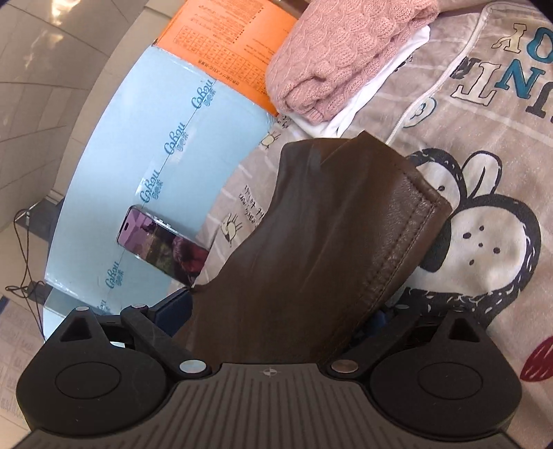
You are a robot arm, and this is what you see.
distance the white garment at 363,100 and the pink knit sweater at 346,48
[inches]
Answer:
Straight line: 2.2 inches.
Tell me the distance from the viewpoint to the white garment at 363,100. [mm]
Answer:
The white garment at 363,100 sits about 221 millimetres away.
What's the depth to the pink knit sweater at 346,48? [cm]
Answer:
Around 18.7 centimetres.
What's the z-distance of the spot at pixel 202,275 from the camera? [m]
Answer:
It's roughly 0.374 metres from the lens.
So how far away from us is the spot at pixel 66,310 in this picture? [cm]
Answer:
40.9 centimetres from the camera.
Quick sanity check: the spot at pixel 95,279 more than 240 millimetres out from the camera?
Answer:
Yes
